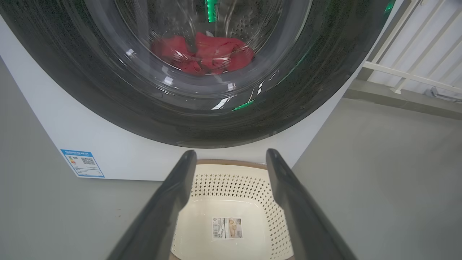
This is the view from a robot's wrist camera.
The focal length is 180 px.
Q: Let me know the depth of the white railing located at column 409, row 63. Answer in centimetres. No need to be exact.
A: about 123 cm
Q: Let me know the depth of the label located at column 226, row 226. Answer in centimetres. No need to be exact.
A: about 49 cm
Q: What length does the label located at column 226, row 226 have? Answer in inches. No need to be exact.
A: about 3 in
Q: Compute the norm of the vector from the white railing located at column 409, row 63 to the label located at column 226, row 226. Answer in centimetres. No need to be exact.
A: about 172 cm
